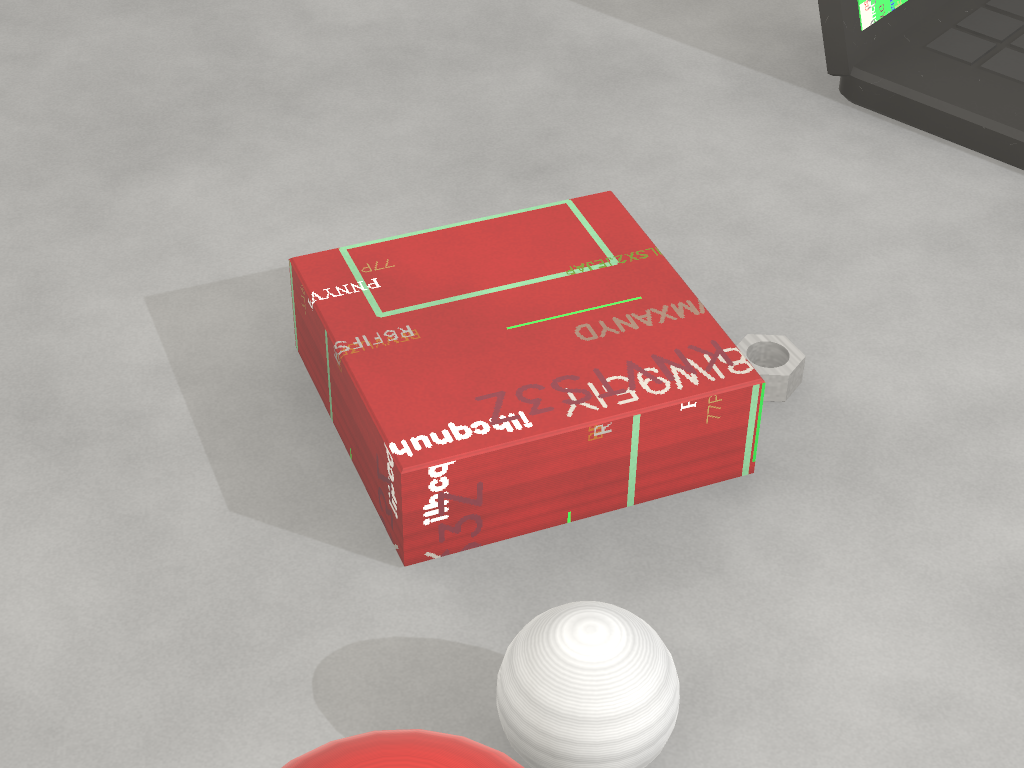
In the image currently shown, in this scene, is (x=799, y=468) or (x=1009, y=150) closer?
(x=799, y=468)

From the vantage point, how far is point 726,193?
511 millimetres

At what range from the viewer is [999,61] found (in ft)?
1.792

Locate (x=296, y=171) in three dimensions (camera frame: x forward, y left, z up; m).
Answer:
(0.517, 0.062, 0.062)

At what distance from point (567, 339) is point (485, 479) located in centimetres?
4.4

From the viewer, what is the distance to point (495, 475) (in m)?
0.384

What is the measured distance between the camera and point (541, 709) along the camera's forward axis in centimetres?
32.6

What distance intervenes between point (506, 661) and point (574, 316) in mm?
106

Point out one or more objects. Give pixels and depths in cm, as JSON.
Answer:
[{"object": "ball", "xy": [587, 689], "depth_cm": 32.4}]

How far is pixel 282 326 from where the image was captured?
459mm

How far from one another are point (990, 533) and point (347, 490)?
14.6cm

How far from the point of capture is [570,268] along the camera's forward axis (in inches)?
16.97

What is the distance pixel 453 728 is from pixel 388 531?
0.187 feet

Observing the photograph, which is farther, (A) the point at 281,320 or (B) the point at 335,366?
(A) the point at 281,320

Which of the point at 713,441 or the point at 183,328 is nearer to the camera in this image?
the point at 713,441

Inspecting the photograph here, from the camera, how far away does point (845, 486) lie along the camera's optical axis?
1.358ft

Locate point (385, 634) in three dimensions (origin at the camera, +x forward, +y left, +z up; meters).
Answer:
(0.376, 0.027, -0.053)

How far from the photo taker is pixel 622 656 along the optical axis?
32.7 centimetres
